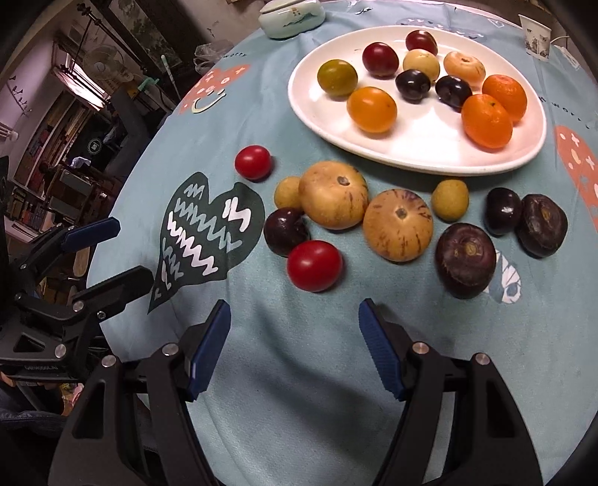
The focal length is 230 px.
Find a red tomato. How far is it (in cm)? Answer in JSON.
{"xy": [314, 264], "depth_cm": 12.6}
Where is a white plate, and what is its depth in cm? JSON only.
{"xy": [426, 139], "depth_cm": 14.4}
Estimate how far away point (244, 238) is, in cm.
17.7
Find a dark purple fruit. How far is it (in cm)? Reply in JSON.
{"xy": [466, 254], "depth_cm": 10.1}
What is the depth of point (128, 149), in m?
1.43
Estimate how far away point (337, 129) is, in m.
0.17
